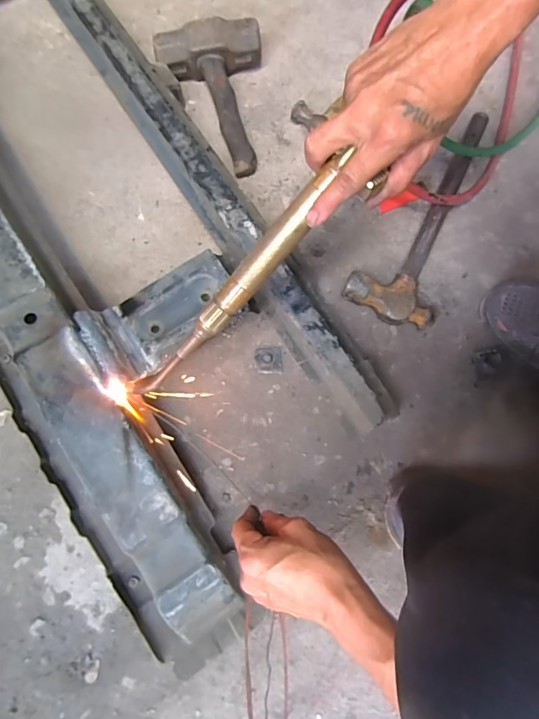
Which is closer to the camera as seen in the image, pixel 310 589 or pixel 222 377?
pixel 310 589

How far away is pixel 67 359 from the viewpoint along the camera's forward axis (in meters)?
0.462

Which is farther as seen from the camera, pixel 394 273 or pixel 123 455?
pixel 394 273

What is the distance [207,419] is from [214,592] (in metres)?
0.194

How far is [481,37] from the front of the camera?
0.277m

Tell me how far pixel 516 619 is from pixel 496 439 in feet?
1.534

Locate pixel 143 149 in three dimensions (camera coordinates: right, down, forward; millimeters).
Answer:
(-189, -314, 648)

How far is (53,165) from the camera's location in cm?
64.5

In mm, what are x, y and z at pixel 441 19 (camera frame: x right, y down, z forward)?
(113, -224, 284)

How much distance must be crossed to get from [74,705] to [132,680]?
2.59 inches

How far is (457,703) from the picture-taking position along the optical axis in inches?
4.13

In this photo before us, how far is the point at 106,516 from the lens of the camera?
43.3 cm

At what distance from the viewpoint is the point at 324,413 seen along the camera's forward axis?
547mm

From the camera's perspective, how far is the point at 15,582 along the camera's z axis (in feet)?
1.647

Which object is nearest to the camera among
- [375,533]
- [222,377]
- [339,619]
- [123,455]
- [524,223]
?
[339,619]

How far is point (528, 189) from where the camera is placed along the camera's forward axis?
634 mm

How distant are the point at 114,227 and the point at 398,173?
43.3cm

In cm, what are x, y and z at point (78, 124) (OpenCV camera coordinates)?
(-29.3, -35.9, 66.2)

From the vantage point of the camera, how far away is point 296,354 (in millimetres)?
518

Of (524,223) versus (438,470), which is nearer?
(438,470)

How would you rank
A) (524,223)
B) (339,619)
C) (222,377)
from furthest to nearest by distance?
(524,223) > (222,377) > (339,619)

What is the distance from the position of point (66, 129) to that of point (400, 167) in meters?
0.562

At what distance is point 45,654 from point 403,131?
0.624 metres
